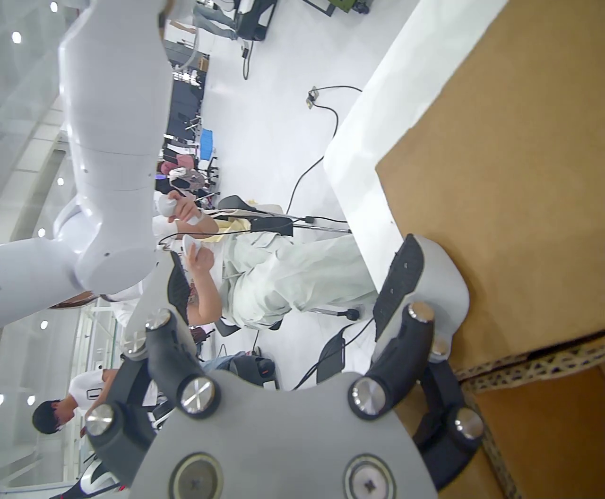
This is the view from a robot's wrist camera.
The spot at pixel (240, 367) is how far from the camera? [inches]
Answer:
69.1 inches or so.
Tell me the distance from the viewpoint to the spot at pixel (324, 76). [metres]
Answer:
1.404 metres.
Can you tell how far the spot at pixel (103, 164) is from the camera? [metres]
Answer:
0.189 metres, roughly.
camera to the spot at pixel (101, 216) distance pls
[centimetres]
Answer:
Its depth is about 22.0 centimetres.
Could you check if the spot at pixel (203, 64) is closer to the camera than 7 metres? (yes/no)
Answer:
Yes.
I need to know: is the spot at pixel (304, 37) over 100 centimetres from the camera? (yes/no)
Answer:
Yes.
